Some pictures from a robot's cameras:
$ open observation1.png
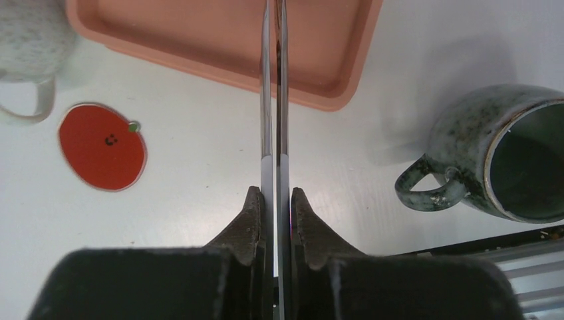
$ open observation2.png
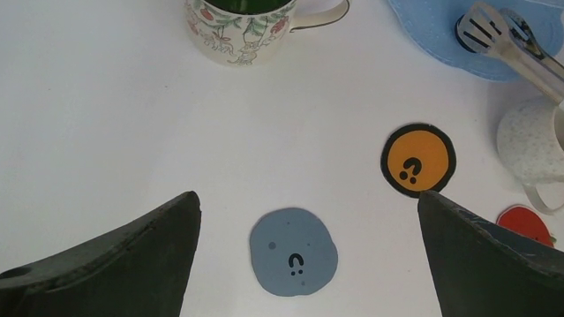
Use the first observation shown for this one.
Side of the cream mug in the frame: left.
